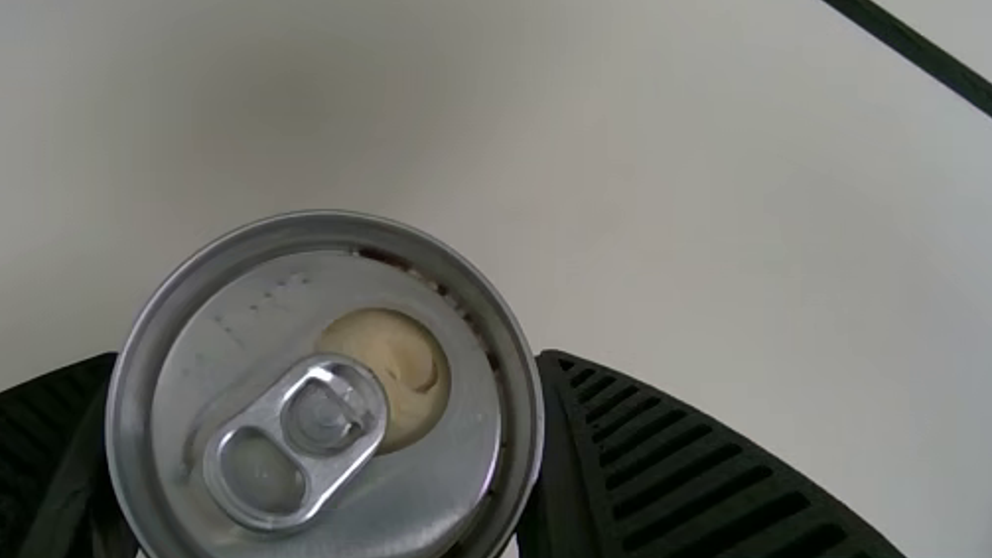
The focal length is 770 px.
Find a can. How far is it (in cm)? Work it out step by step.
Position in the image: (326, 428)
Edges: (107, 428), (541, 428)
Size in the image = 541 - 107 = 434 px
Actual size: about 5.7 cm
Distance = focal length * actual size / size in the image = 770 * 5.7 / 434 = 10.1 cm
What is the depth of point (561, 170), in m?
0.294
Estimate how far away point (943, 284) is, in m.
0.301
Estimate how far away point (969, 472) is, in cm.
27.8
